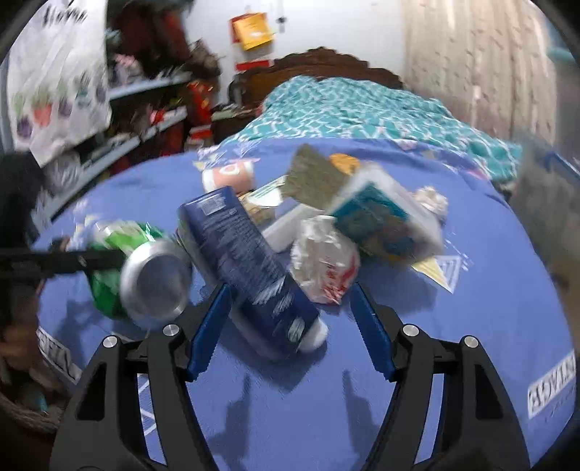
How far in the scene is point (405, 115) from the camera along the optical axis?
1.16 meters

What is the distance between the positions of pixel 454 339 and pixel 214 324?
7.85 inches

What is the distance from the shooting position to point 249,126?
95.0 cm

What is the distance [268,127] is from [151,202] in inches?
25.87

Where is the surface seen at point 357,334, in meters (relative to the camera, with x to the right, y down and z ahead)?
(0.057, 0.085, 0.168)

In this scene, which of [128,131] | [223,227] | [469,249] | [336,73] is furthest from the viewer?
[336,73]

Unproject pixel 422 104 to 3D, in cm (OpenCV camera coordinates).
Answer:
(95.4, -92.3, 119.6)

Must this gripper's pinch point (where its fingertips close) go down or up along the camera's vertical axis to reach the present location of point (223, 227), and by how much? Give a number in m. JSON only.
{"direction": "up", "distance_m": 0.040}

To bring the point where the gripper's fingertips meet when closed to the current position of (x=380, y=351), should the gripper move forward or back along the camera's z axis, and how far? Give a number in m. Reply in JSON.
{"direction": "back", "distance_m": 0.060}

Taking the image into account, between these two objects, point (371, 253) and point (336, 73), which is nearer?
point (371, 253)

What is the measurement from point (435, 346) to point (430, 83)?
224.6 centimetres

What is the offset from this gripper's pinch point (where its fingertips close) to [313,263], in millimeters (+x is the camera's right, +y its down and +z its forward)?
(18, -11, 58)

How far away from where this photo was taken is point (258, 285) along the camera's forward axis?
135 millimetres

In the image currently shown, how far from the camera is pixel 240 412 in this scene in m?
0.12

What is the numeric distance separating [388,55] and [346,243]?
2.59m

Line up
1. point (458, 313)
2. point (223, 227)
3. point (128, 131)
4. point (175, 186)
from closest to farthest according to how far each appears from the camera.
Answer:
1. point (223, 227)
2. point (458, 313)
3. point (175, 186)
4. point (128, 131)

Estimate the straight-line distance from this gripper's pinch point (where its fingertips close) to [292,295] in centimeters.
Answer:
1.7

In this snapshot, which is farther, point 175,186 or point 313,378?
point 175,186

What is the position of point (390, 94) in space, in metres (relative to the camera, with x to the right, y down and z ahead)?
(0.922, -1.272, 1.615)

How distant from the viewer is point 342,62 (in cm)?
173.6

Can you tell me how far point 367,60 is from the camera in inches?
67.51

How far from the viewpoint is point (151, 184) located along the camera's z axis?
1.452 feet

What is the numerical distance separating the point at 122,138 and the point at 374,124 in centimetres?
143.4

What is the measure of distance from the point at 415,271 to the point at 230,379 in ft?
0.69

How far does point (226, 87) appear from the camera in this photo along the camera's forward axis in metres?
1.94

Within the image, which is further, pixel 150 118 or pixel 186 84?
pixel 186 84

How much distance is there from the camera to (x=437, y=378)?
0.12 metres
